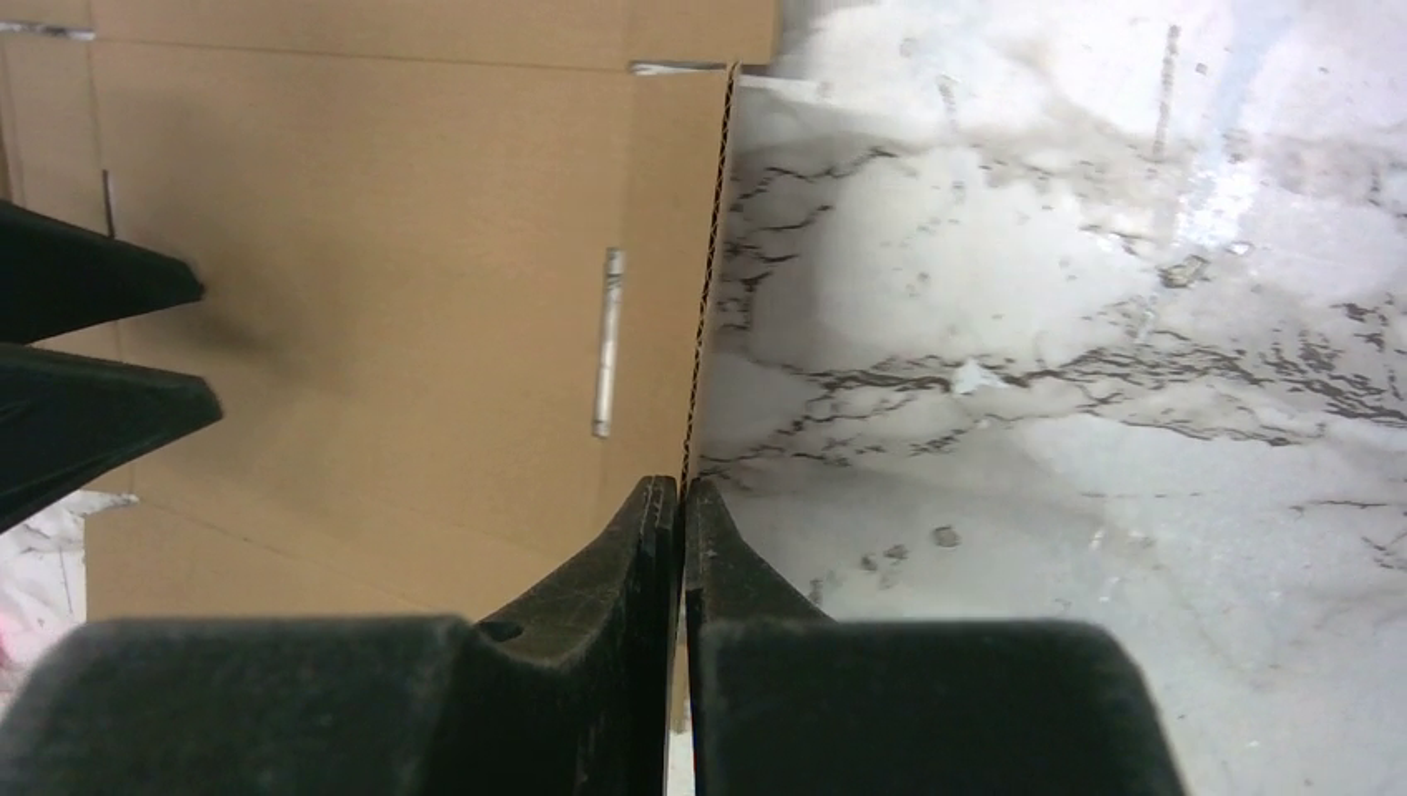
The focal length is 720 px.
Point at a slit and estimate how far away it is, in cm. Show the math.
Pixel: (613, 291)
Endpoints: (601, 438), (616, 250)
Span in pixels = sqrt((616 - 601)**2 + (438 - 250)**2) = 189 px
True span ~ 4.9 cm
Depth = focal length * true span / span in pixels = 720 * 4.9 / 189 = 18.7 cm
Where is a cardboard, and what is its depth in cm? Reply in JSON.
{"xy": [397, 161], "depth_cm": 19.7}
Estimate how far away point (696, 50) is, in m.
0.16
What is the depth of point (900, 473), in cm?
16.5
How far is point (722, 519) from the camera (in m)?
0.12
